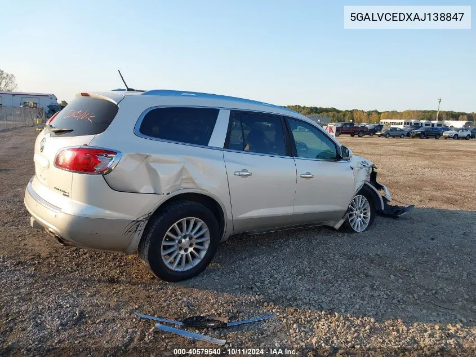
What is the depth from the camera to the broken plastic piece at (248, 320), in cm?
314.3
